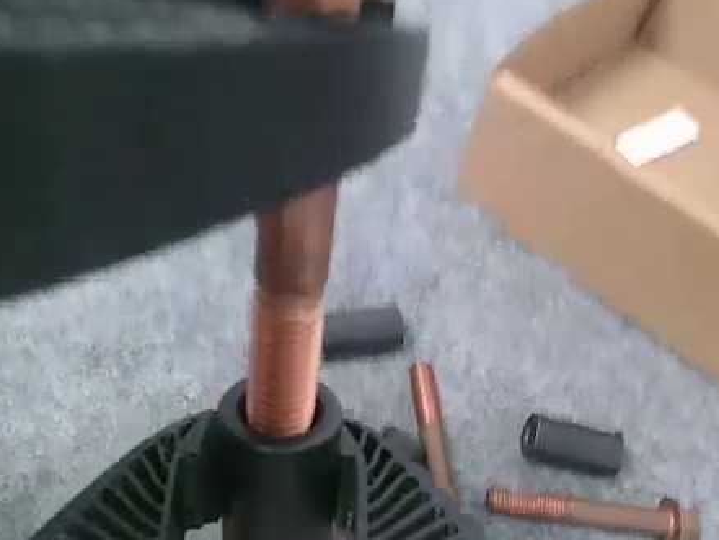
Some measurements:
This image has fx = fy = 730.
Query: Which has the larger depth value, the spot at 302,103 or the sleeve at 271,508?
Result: It's the sleeve at 271,508.
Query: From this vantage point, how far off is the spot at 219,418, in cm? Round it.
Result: Looks like 12 cm.
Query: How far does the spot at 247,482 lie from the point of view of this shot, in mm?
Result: It's 114 mm away.
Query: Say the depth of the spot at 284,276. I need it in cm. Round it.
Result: Looks like 10 cm.
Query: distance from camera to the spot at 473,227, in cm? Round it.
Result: Looks like 35 cm.
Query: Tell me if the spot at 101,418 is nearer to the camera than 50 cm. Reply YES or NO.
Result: YES
